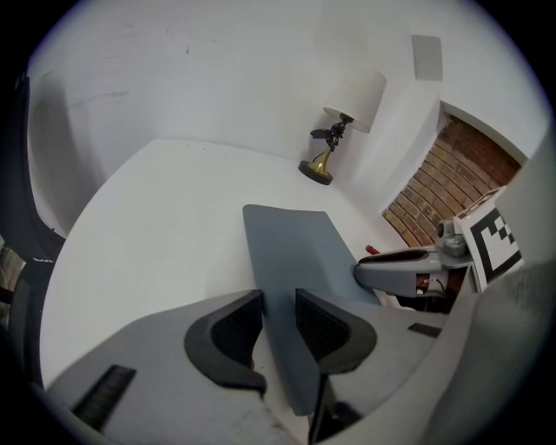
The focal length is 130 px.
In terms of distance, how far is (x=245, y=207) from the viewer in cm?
18.7

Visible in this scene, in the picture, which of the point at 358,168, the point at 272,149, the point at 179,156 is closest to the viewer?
the point at 179,156

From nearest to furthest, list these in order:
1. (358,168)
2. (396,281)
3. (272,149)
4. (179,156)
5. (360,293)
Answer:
1. (396,281)
2. (360,293)
3. (179,156)
4. (272,149)
5. (358,168)

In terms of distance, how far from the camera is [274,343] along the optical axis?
3.83 inches

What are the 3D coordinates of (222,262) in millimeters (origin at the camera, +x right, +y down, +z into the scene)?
(-57, 41, 124)

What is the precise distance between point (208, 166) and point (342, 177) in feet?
2.085

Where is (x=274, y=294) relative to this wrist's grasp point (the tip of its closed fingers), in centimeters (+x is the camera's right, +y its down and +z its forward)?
(-1.3, 1.8, 1.1)

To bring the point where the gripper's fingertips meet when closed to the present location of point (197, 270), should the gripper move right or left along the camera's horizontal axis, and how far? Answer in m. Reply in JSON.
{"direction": "left", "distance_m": 0.085}

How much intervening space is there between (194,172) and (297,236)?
219 mm

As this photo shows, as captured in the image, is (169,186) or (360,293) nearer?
(360,293)

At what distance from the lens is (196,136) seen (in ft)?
1.046

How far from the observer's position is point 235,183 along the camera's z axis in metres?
0.232

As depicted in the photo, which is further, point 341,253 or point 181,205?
point 341,253

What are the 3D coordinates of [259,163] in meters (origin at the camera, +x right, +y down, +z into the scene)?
(-0.055, -0.161, 0.340)

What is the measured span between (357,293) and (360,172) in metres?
0.715

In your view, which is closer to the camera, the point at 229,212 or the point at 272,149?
the point at 229,212

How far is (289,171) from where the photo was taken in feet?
1.253

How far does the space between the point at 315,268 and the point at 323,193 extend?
264mm

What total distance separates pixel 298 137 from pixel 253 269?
476 mm

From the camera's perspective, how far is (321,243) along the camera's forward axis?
0.581 feet

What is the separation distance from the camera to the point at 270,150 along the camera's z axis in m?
0.435

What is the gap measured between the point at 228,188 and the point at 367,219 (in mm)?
389

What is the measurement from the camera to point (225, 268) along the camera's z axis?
0.121 metres

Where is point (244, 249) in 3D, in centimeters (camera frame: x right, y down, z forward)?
(-3.9, 3.0, 14.3)

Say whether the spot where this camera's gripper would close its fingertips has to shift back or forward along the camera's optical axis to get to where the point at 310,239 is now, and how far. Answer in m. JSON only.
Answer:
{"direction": "forward", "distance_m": 0.066}

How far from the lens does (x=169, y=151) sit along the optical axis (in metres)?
0.235

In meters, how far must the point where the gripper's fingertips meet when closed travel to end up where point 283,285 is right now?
0.022
